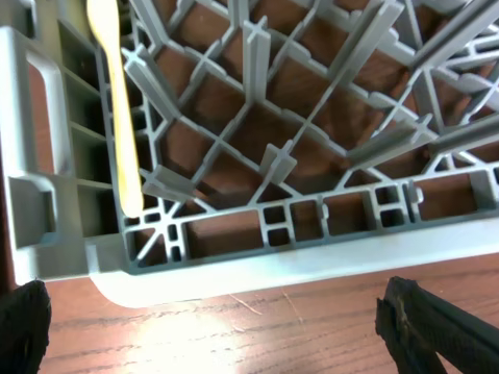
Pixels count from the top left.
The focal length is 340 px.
Operator: So is the pale yellow spoon left of the fingers, or right of them?
Robot: Left.
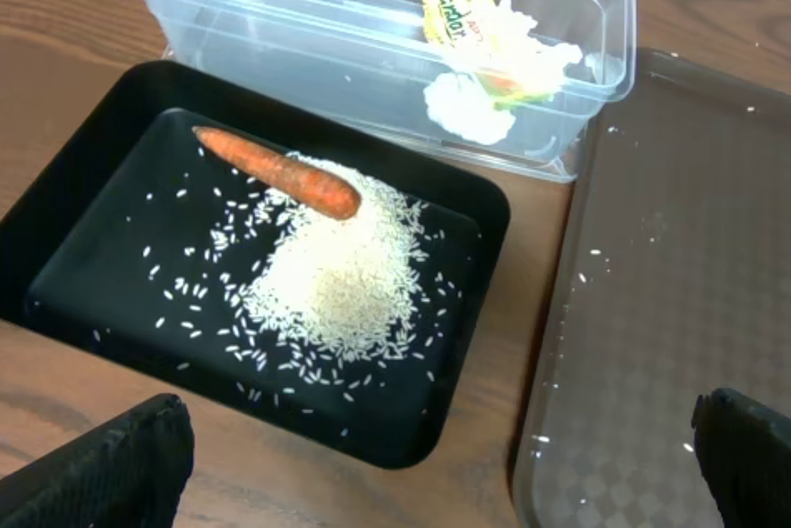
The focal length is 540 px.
Operator: So is the black tray at (57, 277) left of the fingers, or right of them?
Robot: Left.
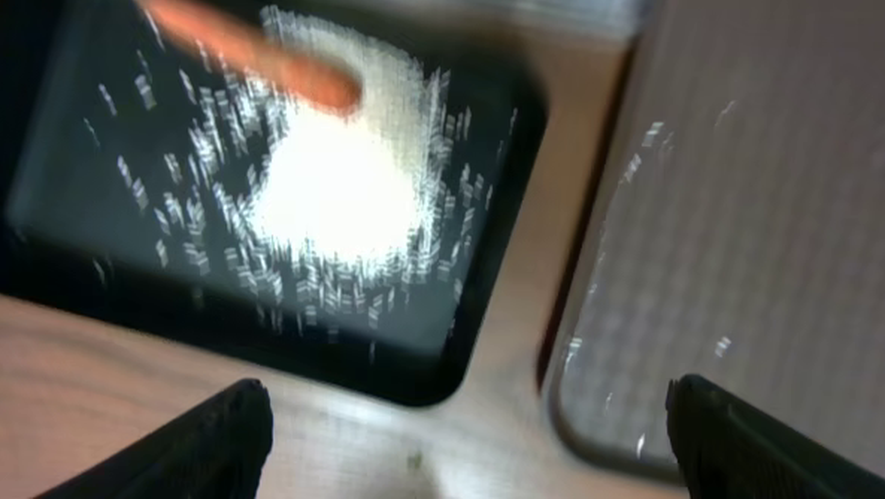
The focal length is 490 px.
Operator: So is the carrot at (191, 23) left of the fingers, or right of them?
Robot: Left.
